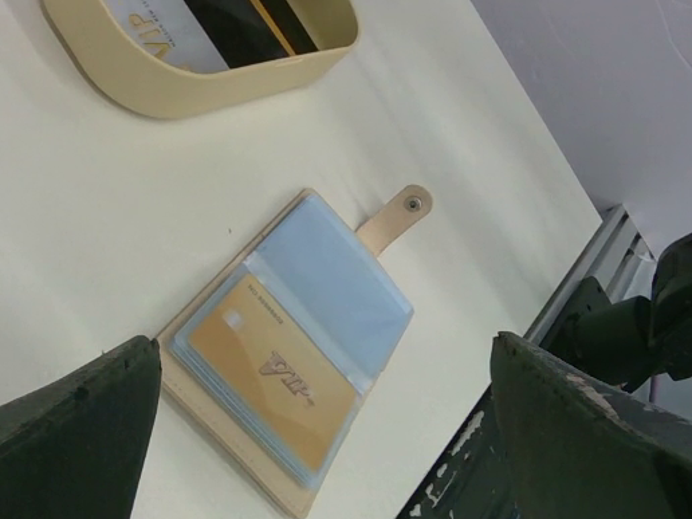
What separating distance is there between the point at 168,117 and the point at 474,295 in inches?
9.75

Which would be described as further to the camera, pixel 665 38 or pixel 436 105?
pixel 665 38

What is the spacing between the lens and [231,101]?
12.70 inches

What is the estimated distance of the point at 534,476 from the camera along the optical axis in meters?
0.12

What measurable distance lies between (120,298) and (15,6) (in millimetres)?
147

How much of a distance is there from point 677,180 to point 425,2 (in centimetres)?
36.4

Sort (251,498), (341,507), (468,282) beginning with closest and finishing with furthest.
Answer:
(251,498), (341,507), (468,282)

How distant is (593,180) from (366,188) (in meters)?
0.45

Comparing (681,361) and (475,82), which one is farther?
(475,82)

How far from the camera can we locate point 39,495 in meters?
0.08

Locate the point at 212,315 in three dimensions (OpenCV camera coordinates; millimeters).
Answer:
(-60, 25, 258)

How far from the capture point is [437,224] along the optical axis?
43.2 centimetres

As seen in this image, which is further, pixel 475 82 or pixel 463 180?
pixel 475 82

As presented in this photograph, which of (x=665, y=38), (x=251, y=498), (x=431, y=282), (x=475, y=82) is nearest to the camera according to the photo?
(x=251, y=498)

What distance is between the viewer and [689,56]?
0.63m

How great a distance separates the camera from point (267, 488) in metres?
0.25

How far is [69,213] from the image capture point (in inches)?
9.57

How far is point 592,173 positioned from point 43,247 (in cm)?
66.6

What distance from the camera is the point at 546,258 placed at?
0.53m

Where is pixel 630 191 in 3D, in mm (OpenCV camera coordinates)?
(347, -83, 715)

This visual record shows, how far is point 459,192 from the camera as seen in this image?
471 millimetres

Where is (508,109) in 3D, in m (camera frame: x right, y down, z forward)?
(0.167, -0.154, 0.605)

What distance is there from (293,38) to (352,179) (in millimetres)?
97
